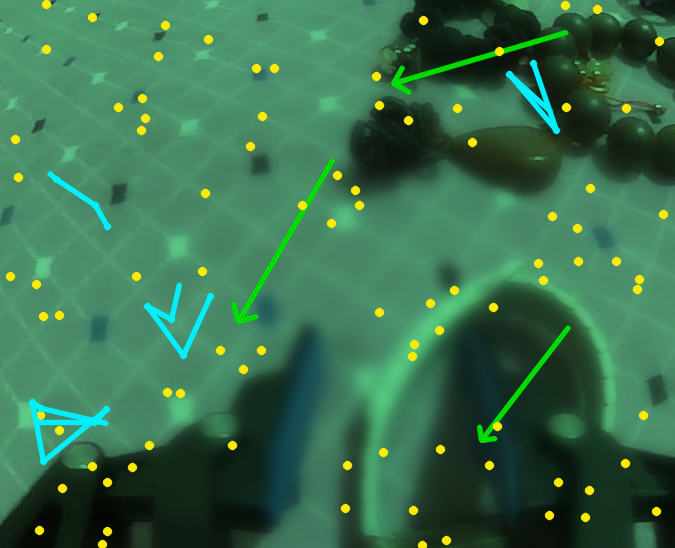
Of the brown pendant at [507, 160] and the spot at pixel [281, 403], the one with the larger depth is the brown pendant at [507, 160].
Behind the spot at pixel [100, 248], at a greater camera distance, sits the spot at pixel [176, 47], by 2.2 in.
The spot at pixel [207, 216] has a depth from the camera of 5.9 in.
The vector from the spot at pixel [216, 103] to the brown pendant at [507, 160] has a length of 4.4 in.
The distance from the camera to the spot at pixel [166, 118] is 6.8 in.
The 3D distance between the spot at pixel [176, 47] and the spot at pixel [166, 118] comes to 2.2 in.
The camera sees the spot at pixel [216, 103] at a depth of 6.9 in.
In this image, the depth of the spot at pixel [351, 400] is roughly 4.8 in.
